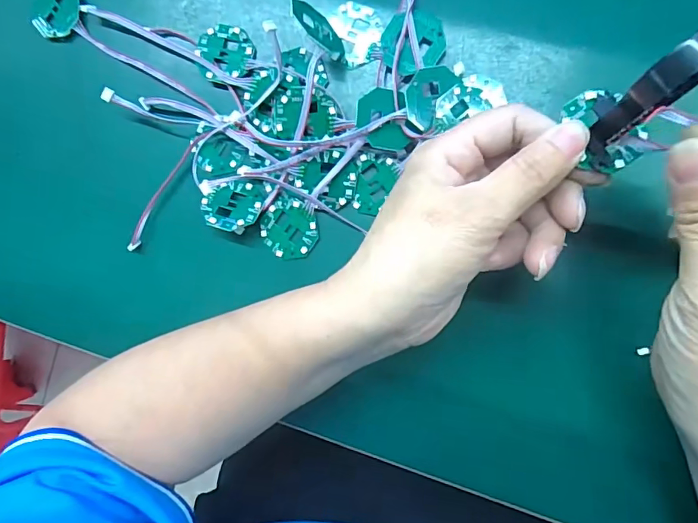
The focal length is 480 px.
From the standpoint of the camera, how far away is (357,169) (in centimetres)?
27.0

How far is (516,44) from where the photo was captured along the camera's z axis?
257mm

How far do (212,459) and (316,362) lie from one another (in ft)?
0.326

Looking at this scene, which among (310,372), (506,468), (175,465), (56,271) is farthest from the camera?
(56,271)

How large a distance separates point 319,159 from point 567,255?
0.149 meters

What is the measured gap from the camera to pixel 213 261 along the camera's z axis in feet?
2.130

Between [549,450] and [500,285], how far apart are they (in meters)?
0.095

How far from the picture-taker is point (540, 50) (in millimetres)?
255

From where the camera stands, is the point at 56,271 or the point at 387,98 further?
the point at 56,271

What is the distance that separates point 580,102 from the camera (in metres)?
0.195

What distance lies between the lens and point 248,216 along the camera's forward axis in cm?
27.3

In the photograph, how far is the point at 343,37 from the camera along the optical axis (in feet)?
0.894

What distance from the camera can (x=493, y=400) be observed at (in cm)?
27.1

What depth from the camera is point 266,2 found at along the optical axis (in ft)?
0.911

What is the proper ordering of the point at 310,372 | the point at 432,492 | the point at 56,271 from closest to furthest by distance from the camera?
the point at 310,372
the point at 432,492
the point at 56,271

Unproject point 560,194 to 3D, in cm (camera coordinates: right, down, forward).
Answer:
(8.8, -2.8, 19.9)

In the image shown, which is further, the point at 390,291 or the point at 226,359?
the point at 226,359

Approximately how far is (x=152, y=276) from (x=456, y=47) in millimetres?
515

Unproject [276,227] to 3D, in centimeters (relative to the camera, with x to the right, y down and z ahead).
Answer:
(-4.3, -2.0, 28.3)

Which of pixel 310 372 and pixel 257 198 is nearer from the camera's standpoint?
pixel 310 372

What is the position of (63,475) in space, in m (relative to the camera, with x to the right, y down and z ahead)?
(-0.126, 0.094, 0.209)

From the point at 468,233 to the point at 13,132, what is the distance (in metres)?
0.559

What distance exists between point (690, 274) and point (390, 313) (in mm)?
106
